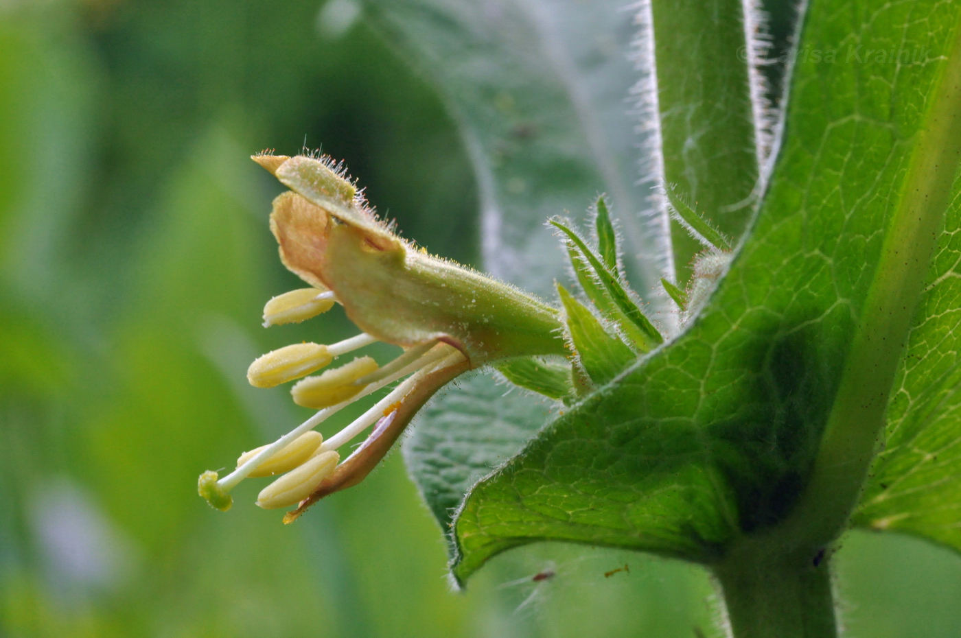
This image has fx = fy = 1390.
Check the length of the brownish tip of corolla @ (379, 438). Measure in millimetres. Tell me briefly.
That's around 14 millimetres.
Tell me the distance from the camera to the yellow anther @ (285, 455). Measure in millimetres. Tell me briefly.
Estimated at 84 millimetres.
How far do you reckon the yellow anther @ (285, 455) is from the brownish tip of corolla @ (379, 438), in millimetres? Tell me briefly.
About 6 millimetres.
